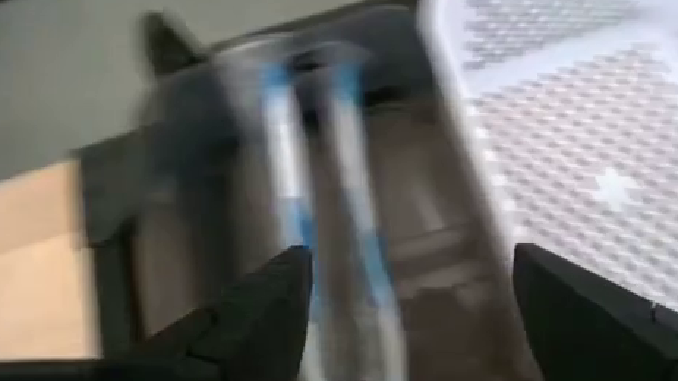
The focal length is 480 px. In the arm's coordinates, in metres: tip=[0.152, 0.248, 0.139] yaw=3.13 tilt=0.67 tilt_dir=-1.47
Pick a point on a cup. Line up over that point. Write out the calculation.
Cup: pixel (289, 101)
Going straight down, the gripper lands at: (411, 301)
Error right in the image ≈ -0.051 m
Error up in the image ≈ 0.081 m
Image right, in the arm's axes = (cos(yaw), sin(yaw)) = (cos(3.13), sin(3.13)) = (-1.000, 0.012)
Image up, in the arm's axes = (-sin(yaw), cos(yaw)) = (-0.012, -1.000)
Move = error right × image right + error up × image up = -0.051 × (-1.000, 0.012) + 0.081 × (-0.012, -1.000) = (0.050, -0.082) m
Target = tip + move = (0.152, 0.248) + (0.050, -0.082) = (0.202, 0.166) m
Distance to move = √(0.050² + (-0.082)²) = 0.096 m
Lined up before moving (within 0.02 m)? 0.096 ≥ 0.02, so no
